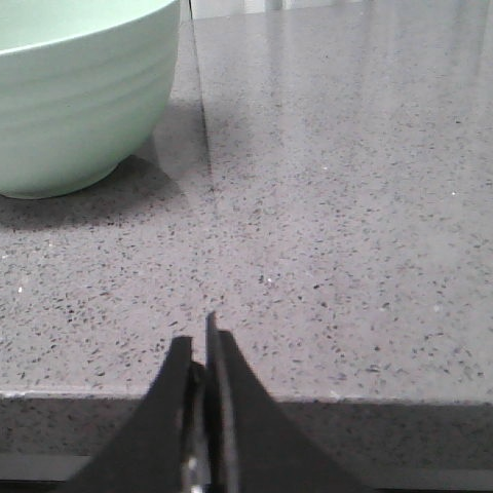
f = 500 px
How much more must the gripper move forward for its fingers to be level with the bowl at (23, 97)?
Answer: 13.5 centimetres.
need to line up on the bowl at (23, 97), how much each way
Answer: Left 8.0 centimetres / up 4.9 centimetres.
